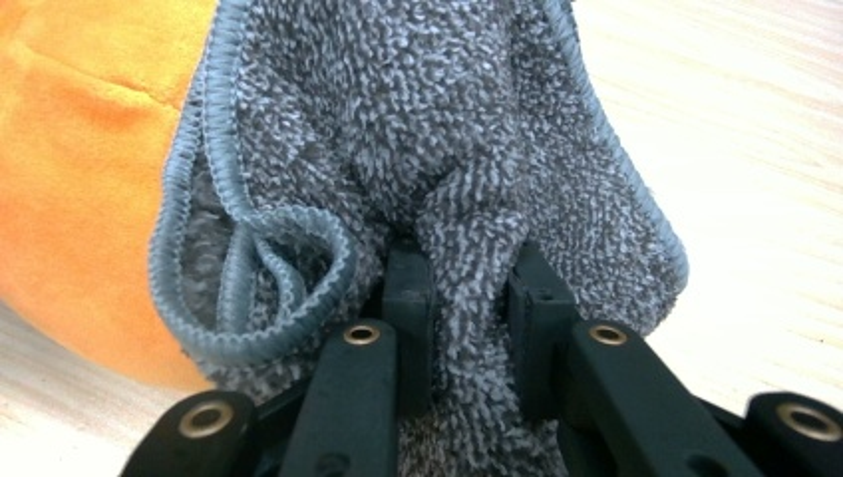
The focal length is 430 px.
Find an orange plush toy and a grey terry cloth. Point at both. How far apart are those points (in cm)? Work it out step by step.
Orange plush toy: pixel (98, 177), depth ~ 9.3 cm
Grey terry cloth: pixel (390, 116), depth ~ 8.5 cm
Gap across the image ~ 6.5 cm
Depth gap = 9.3 - 8.5 = 0.8 cm
Distance = sqrt(gap across the image**2 + depth gap**2) = sqrt(6.5**2 + 0.8**2) = 6.5 cm
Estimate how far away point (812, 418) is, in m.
0.057
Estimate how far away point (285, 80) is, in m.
0.087
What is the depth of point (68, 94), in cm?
9.3
